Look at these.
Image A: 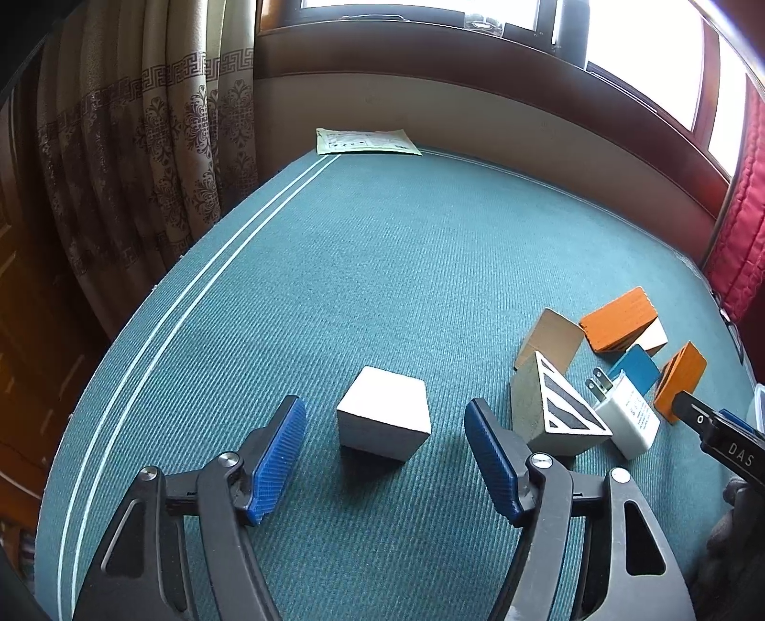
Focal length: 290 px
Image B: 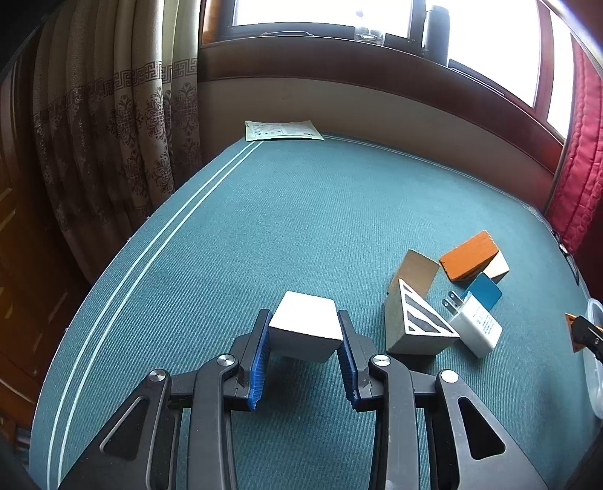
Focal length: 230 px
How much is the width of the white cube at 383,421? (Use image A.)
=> Approximately 3.2 centimetres.
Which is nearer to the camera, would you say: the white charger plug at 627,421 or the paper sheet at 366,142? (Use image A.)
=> The nearer one is the white charger plug.
